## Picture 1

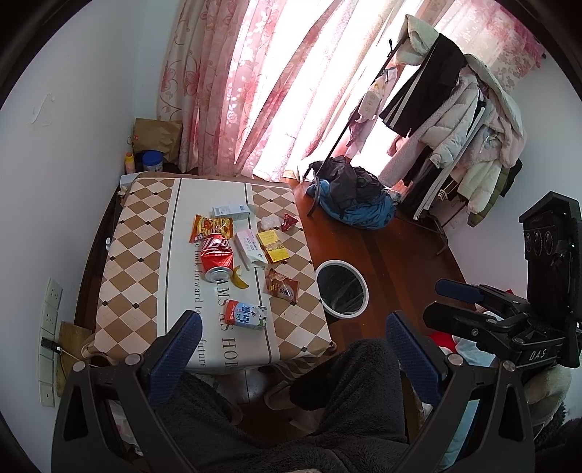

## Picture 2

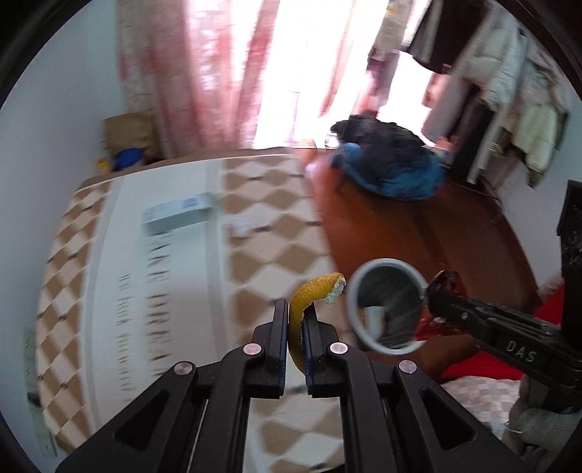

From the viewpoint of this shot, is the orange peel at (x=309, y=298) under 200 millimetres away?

Yes.

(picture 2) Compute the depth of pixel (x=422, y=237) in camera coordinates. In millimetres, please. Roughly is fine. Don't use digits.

Nine hundred ninety-six millimetres.

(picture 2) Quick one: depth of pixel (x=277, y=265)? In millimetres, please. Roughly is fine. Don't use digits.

Three hundred twenty-six millimetres.

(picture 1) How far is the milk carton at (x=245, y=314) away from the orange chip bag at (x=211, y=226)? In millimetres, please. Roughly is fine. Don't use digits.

Two hundred fifty-nine millimetres.

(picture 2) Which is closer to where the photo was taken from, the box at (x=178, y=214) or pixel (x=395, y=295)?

The box at (x=178, y=214).

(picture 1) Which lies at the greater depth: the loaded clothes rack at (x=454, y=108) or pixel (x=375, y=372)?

The loaded clothes rack at (x=454, y=108).

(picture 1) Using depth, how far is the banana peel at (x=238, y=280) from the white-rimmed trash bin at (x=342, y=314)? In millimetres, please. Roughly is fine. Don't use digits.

Four hundred forty millimetres.

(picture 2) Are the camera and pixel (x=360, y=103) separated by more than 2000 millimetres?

No.

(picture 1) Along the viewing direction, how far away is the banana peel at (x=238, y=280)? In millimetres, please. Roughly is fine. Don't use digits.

Five hundred eight millimetres.

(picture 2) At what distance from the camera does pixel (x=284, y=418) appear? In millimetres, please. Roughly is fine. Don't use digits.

Two hundred fifteen millimetres.

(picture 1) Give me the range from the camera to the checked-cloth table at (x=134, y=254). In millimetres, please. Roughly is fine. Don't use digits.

Four hundred sixty millimetres.

